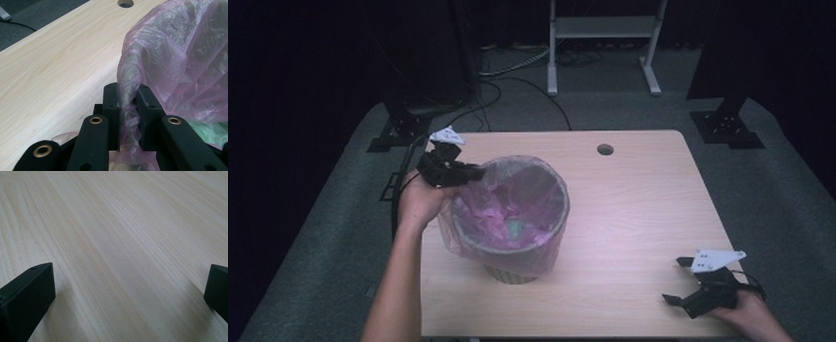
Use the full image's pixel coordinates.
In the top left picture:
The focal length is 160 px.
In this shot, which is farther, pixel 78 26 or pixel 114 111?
pixel 78 26

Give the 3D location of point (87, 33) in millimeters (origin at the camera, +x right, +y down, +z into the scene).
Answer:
(-69, -133, 397)

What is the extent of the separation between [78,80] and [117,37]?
0.155m

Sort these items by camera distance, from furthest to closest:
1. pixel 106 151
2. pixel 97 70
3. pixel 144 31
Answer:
pixel 97 70 → pixel 144 31 → pixel 106 151

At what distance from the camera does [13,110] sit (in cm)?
29.3

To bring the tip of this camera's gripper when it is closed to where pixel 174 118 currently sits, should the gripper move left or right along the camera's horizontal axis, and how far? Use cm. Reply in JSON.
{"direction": "right", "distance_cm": 2.0}

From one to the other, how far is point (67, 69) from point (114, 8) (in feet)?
0.789

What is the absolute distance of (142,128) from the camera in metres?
0.081

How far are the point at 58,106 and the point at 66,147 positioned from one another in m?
0.252

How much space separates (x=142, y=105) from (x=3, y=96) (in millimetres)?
326

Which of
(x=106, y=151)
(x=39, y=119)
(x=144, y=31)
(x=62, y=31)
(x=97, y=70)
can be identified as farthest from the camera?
(x=62, y=31)

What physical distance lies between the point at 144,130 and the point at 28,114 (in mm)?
278

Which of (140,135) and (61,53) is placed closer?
(140,135)

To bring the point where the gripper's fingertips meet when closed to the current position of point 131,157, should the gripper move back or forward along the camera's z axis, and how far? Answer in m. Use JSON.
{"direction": "back", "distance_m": 0.030}

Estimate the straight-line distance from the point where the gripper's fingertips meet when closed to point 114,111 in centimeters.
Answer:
3.8

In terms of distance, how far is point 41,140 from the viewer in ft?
0.882

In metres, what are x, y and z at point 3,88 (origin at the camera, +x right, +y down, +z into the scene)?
(-0.228, 0.007, 0.315)

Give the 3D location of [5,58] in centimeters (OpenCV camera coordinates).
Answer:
(-25.1, -6.2, 35.2)

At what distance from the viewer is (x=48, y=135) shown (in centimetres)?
27.3

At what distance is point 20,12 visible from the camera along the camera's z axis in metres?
1.503

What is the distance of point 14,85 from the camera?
12.56 inches

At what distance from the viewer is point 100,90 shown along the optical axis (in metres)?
0.319

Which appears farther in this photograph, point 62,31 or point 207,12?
point 62,31

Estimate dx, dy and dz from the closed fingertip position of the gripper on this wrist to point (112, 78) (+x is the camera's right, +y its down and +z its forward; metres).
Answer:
(-0.012, -0.022, 0.220)

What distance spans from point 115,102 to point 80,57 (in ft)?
0.977

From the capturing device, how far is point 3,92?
310mm

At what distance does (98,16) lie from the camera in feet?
1.419
